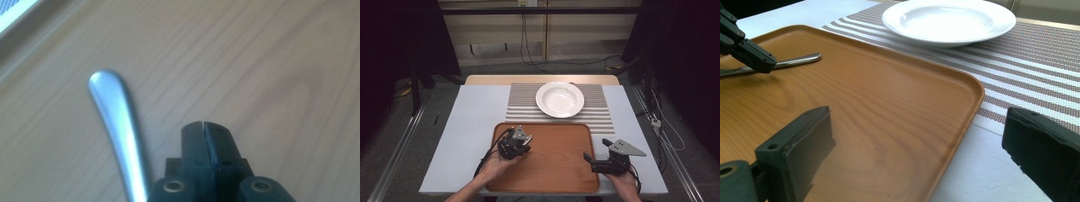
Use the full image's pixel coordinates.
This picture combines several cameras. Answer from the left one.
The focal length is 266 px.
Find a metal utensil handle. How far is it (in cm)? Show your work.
Pixel: (116, 121)
Opposite edges: (113, 144), (140, 135)
Size in pixels = √((140 − 113)² + (144 − 135)²) = 28 px
Physical size ≈ 1.3 cm
Depth = focal length × physical size / size in pixels = 266 × 1.3 / 28 = 12.3 cm
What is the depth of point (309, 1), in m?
0.157
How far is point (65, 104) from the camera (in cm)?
13.3
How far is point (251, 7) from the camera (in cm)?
15.6
